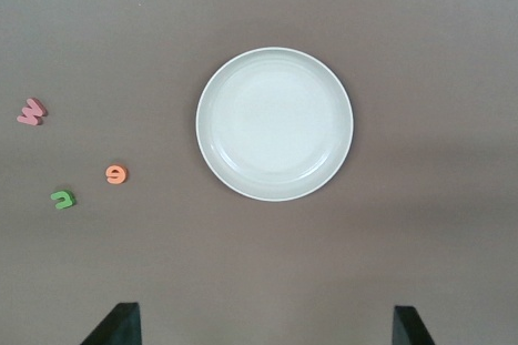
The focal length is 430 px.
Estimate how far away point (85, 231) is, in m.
0.597
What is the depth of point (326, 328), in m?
0.655
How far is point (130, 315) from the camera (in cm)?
14.0
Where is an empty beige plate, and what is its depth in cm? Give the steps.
Location: (275, 124)
Opposite edges: (195, 124), (354, 124)
Span in pixels = 354 - 195 = 159 px
Actual span: about 20.1 cm
Distance from the camera = focal length * actual span / span in pixels = 430 * 20.1 / 159 = 54.4 cm
